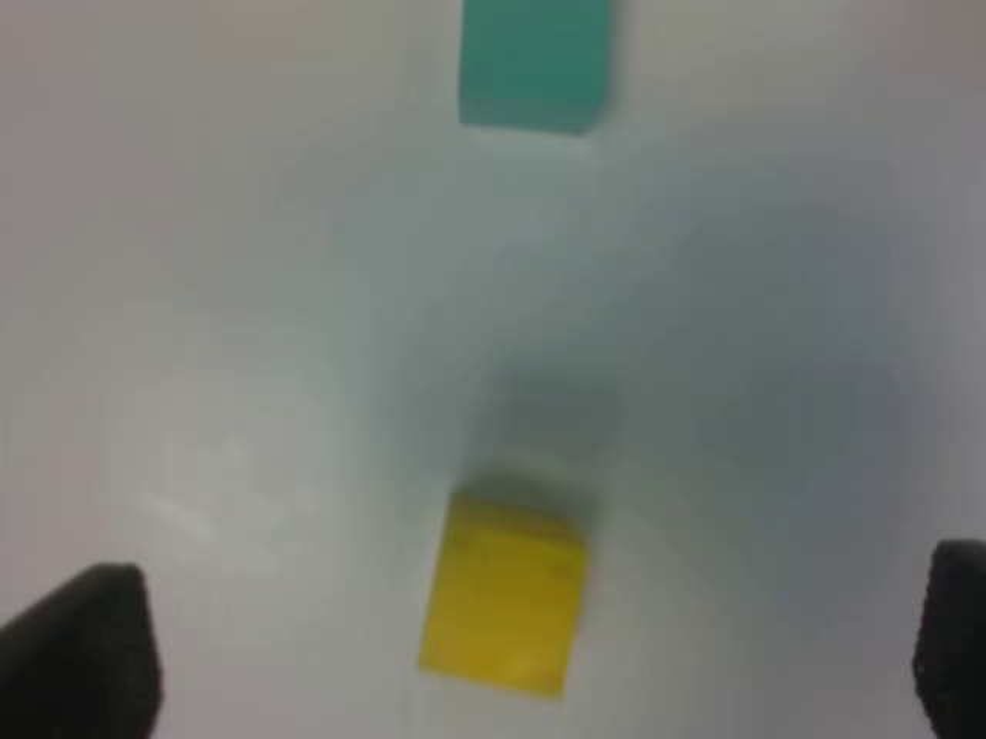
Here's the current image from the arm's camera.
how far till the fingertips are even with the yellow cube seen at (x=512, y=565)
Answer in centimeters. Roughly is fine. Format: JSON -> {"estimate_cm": 11}
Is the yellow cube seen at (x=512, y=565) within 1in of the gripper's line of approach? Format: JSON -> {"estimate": false}
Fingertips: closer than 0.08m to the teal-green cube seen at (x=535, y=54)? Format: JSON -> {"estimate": false}
